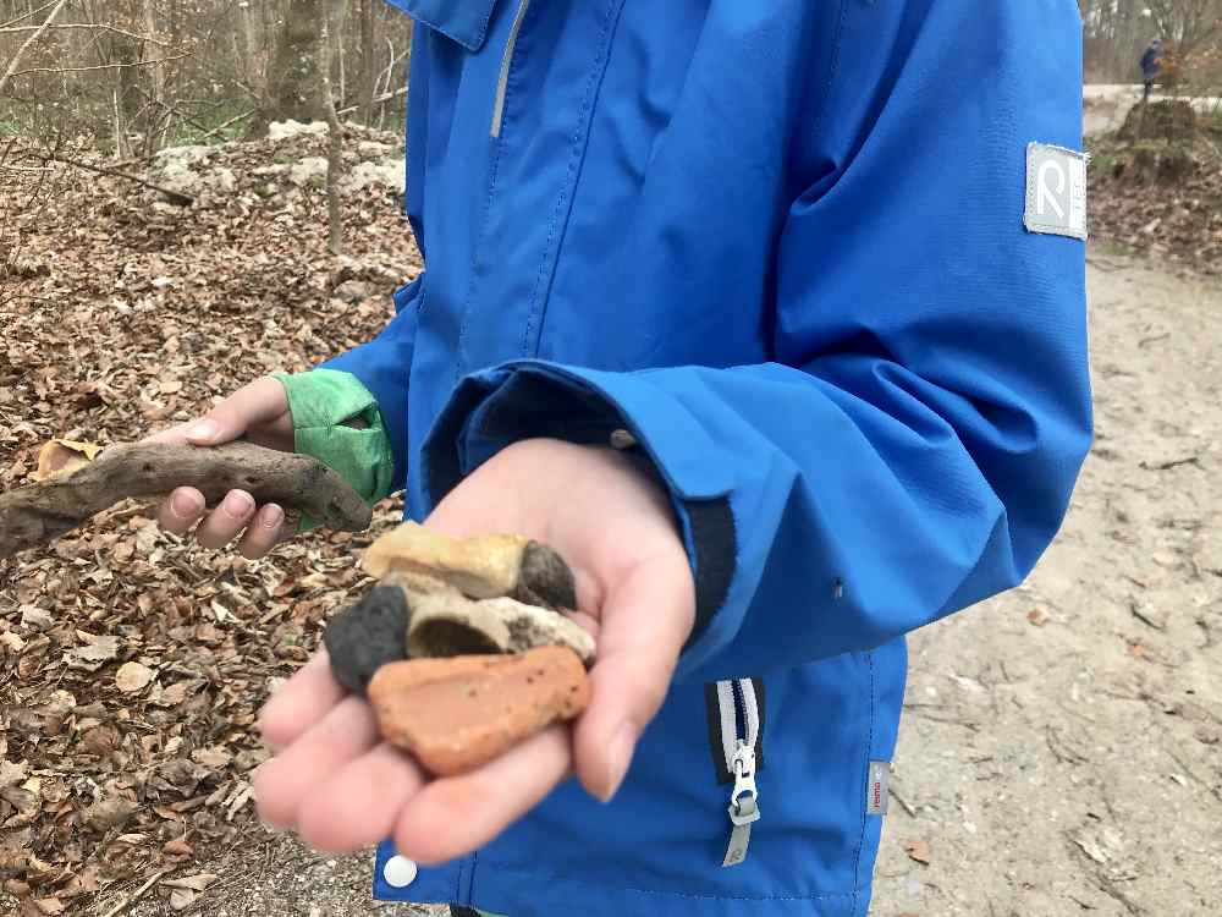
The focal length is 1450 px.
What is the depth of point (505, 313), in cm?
60.1
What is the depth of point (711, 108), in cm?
54.8
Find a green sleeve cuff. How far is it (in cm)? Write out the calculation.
Location: (340, 430)
Edge pixels: (304, 373), (381, 498)
Apparent size = sqrt((381 - 304)^2 + (498 - 373)^2) = 147 px
Physical size ≈ 7.4 cm
Depth = focal length * physical size / apparent size = 1450 * 7.4 / 147 = 73.0 cm
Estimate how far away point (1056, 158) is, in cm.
51.5
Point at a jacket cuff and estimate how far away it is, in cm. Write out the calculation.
Location: (596, 424)
Edge pixels: (457, 388), (733, 517)
Apparent size = sqrt((733 - 457)^2 + (517 - 388)^2) = 305 px
Physical size ≈ 9.8 cm
Depth = focal length * physical size / apparent size = 1450 * 9.8 / 305 = 46.6 cm
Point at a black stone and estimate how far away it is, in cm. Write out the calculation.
Location: (368, 637)
Edge pixels: (339, 681), (398, 588)
Apparent size = sqrt((398 - 339)^2 + (681 - 588)^2) = 110 px
Physical size ≈ 3.5 cm
Depth = focal length * physical size / apparent size = 1450 * 3.5 / 110 = 46.1 cm
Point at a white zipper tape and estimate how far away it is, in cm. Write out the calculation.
Location: (739, 762)
Edge pixels: (739, 679), (739, 862)
Apparent size = 862 - 679 = 183 px
Physical size ≈ 7.5 cm
Depth = focal length * physical size / apparent size = 1450 * 7.5 / 183 = 59.4 cm
